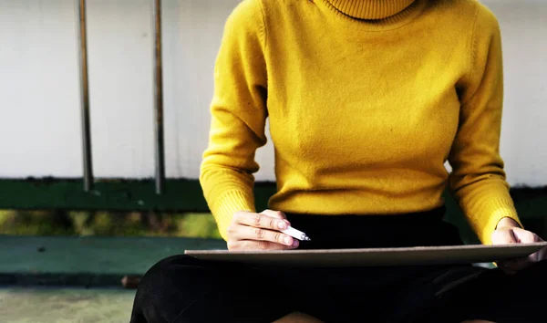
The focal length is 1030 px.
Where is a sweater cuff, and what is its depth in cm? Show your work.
Location: (231, 208)
Edge pixels: (217, 225), (246, 192)
Size in the image = √((246 - 217)² + (225 - 192)²) = 44 px
True size ≈ 6.8 cm
Distance = focal length · true size / size in the image = 1030 · 6.8 / 44 = 159.2 cm
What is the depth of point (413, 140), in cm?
162.9
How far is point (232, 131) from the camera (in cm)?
168.0
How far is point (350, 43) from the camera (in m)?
1.650
